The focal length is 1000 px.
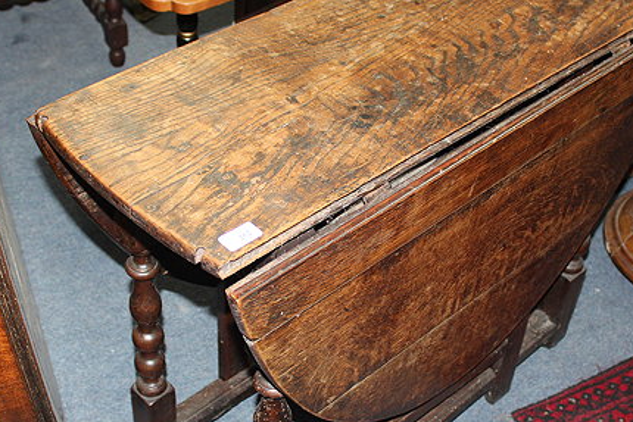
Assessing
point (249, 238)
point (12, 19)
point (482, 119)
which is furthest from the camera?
point (12, 19)

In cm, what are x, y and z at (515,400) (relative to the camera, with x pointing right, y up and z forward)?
(49, -46, 242)

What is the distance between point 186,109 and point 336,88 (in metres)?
0.26

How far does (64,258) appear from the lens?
2.67m

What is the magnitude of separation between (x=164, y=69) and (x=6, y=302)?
62 cm

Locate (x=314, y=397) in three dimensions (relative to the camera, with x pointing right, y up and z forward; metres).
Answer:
(0.00, -0.31, 1.64)

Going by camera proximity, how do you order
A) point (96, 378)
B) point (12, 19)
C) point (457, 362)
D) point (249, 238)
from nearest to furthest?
point (249, 238)
point (457, 362)
point (96, 378)
point (12, 19)

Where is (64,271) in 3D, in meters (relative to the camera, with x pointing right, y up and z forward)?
(-0.66, -0.16, 2.64)

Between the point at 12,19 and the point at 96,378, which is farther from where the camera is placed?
the point at 12,19

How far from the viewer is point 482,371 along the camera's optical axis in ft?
7.50

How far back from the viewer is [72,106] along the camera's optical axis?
1.60 metres

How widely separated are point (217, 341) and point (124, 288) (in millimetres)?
305

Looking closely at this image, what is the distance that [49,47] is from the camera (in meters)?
3.35

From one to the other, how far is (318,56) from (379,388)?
1.96 ft

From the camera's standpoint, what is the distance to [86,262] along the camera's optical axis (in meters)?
2.67

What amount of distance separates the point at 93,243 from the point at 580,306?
1.32 m

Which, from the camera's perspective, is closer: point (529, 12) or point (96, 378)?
point (529, 12)

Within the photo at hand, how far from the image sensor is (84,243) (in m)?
2.71

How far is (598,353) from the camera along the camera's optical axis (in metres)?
2.55

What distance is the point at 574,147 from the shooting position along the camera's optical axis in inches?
75.2

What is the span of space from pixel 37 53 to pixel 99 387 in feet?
4.56

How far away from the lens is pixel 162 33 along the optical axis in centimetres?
342

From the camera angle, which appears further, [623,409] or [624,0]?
[623,409]
